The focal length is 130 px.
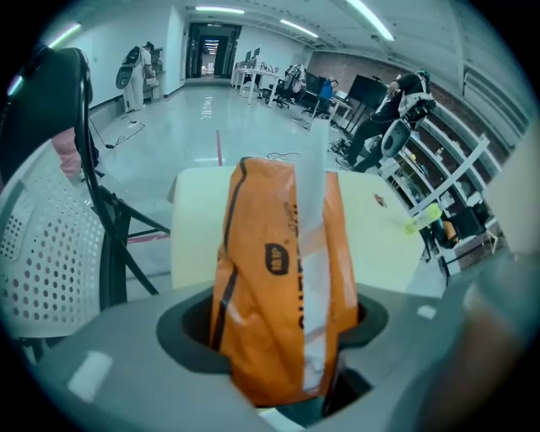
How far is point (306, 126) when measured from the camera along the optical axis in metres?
2.105

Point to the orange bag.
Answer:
[283,278]

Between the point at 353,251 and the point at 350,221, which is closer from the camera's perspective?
the point at 353,251

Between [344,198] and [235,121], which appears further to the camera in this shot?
[235,121]

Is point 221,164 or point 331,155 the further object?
point 331,155

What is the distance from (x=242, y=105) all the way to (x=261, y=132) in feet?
4.473

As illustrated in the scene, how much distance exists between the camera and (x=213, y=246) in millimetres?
195

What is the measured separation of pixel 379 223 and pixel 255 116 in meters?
2.250

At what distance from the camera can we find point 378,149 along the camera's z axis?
1151 mm

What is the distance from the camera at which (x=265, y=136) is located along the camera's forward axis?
4.585ft

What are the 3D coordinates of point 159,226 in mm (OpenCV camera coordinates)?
(-418, 39, 367)

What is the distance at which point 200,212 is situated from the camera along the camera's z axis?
21.9 centimetres

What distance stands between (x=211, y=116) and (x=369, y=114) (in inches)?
143.20

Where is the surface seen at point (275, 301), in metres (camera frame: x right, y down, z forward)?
(0.000, 0.045, 0.060)

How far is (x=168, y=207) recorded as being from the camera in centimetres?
63.4

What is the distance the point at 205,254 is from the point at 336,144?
2307 mm

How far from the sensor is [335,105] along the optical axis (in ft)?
8.519

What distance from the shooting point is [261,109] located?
6.939 ft
